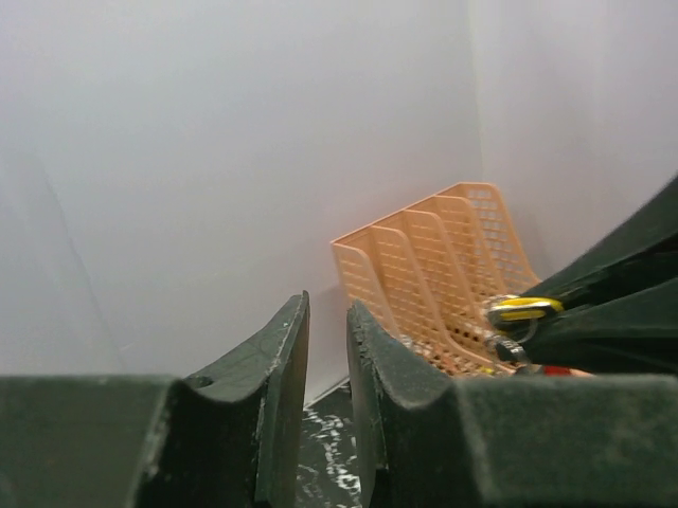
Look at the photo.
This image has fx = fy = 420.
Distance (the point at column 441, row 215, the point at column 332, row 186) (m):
0.22
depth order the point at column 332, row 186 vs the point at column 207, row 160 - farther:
point at column 332, row 186
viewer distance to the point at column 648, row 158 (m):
0.63
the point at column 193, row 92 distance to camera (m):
0.58
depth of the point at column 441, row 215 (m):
0.78
